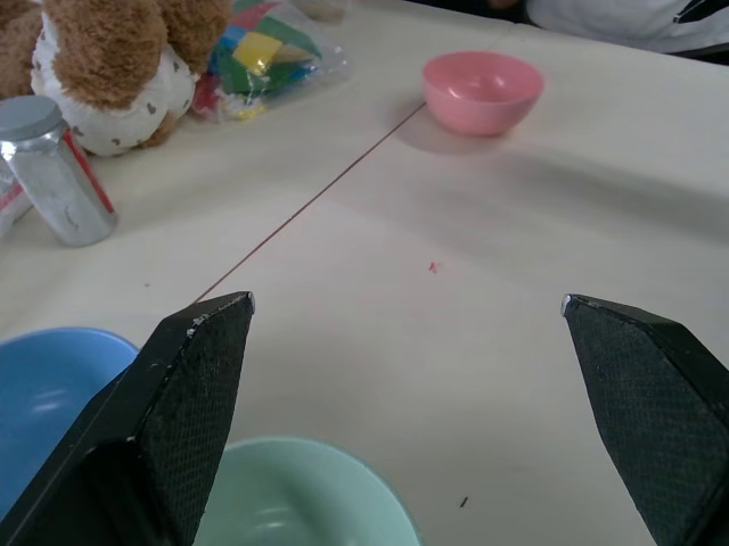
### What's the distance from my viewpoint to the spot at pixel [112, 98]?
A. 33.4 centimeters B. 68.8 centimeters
A

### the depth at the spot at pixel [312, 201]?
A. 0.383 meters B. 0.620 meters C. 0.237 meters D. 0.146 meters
A

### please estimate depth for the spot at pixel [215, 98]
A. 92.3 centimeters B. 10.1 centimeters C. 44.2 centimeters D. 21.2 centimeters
C

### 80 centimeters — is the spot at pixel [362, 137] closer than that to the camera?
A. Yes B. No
A

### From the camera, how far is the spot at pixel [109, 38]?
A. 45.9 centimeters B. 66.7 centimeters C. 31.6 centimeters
C

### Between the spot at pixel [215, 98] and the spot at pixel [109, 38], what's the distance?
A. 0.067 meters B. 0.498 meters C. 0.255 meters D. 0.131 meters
D

